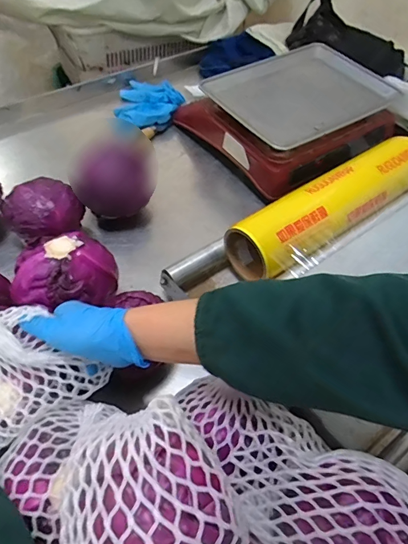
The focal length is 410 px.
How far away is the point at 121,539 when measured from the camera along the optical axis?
0.834 ft

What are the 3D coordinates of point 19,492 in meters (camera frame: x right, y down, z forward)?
(-0.154, 0.183, 0.344)

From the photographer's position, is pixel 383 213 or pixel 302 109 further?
pixel 302 109

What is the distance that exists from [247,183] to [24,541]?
24.51 inches

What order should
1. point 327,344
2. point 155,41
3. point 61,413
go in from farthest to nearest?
point 155,41 > point 61,413 > point 327,344

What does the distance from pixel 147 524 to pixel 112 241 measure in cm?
47.2

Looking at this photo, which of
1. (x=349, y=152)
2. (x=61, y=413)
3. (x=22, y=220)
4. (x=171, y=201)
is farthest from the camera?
(x=349, y=152)

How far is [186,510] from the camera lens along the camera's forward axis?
268 mm

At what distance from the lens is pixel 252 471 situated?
0.35 metres

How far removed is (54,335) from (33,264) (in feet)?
0.44

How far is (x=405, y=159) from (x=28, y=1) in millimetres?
993

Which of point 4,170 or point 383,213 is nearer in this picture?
point 383,213

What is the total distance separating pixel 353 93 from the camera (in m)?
0.81

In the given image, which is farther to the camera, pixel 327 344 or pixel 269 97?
pixel 269 97

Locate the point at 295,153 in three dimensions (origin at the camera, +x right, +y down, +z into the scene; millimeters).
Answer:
(156, -204, 704)

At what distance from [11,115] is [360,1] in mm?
938

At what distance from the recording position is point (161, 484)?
27.5 centimetres

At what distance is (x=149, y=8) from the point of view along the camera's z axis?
3.308 ft

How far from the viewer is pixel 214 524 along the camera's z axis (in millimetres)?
275

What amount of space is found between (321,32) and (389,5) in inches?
6.47

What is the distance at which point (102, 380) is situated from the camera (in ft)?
1.42

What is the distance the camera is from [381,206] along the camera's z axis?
2.052 feet

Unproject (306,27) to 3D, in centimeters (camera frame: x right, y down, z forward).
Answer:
(26.7, -63.7, 105.1)
